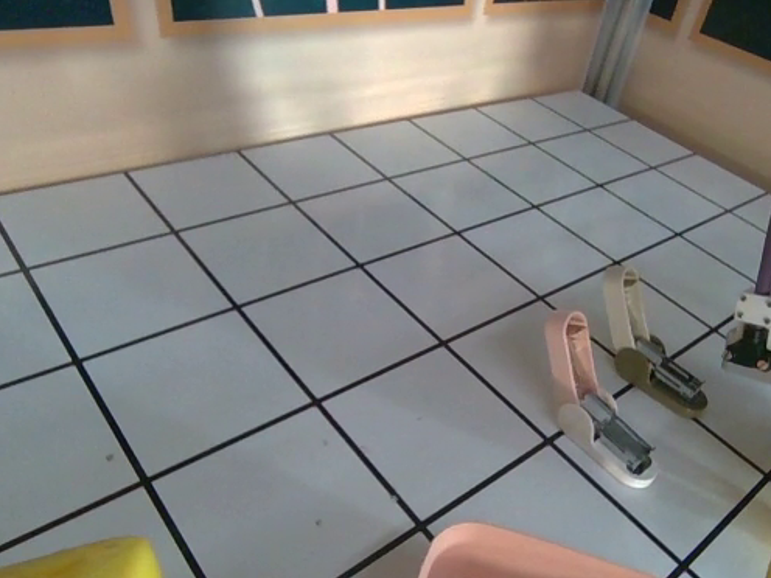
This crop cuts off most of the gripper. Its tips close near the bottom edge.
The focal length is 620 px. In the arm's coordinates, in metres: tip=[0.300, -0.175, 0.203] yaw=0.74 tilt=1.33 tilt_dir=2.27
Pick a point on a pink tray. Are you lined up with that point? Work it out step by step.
Pink tray: at (473, 560)
Going straight down, the gripper lands: below the image
Error right in the image ≈ 0.034 m
Error up in the image ≈ 0.103 m
Image right, in the arm's axes = (cos(yaw), sin(yaw)) = (cos(0.74), sin(0.74)) = (0.738, 0.674)
Image up, in the arm's axes = (-sin(yaw), cos(yaw)) = (-0.674, 0.738)
Move = error right × image right + error up × image up = 0.034 × (0.738, 0.674) + 0.103 × (-0.674, 0.738) = (-0.044, 0.099) m
Target = tip + move = (0.300, -0.175) + (-0.044, 0.099) = (0.256, -0.076) m
Distance to move = √((-0.044)² + 0.099²) = 0.108 m
Lined up (within 0.02 m)? 0.108 ≥ 0.02, so no
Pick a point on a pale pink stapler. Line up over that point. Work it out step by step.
Pale pink stapler: at (597, 404)
Going straight down, the gripper lands: below the image
Error right in the image ≈ 0.112 m
Error up in the image ≈ 0.210 m
Image right, in the arm's axes = (cos(yaw), sin(yaw)) = (cos(0.74), sin(0.74)) = (0.738, 0.674)
Image up, in the arm's axes = (-sin(yaw), cos(yaw)) = (-0.674, 0.738)
Move = error right × image right + error up × image up = 0.112 × (0.738, 0.674) + 0.210 × (-0.674, 0.738) = (-0.059, 0.230) m
Target = tip + move = (0.300, -0.175) + (-0.059, 0.230) = (0.241, 0.055) m
Distance to move = √((-0.059)² + 0.230²) = 0.237 m
Lined up already (within 0.02 m)? 0.237 ≥ 0.02, so no
